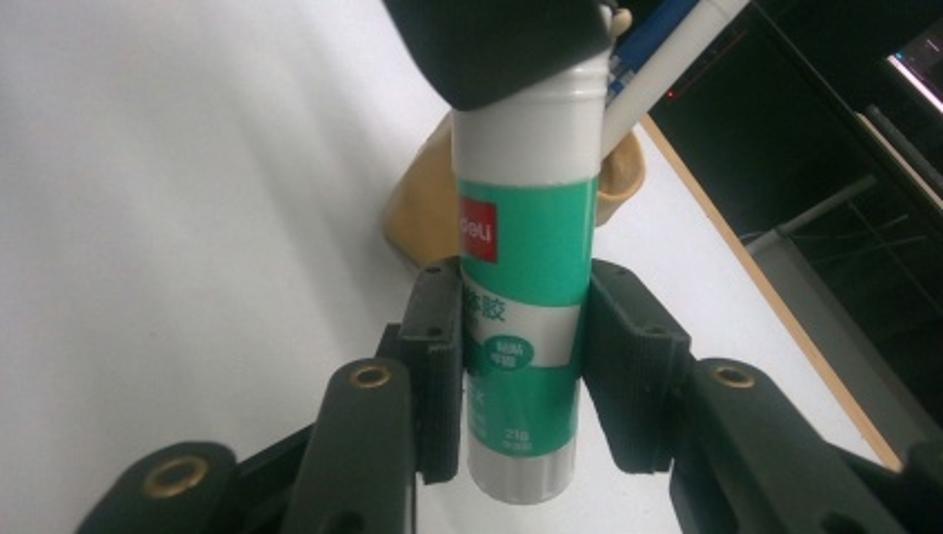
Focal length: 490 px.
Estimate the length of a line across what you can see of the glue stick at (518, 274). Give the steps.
Real size: about 2.2 cm
Edges: (463, 270), (587, 281)
Size in the image = sqrt((587 - 463)^2 + (281 - 270)^2) = 124 px
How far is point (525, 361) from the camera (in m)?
0.088
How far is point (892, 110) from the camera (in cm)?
132.4
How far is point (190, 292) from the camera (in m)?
0.140
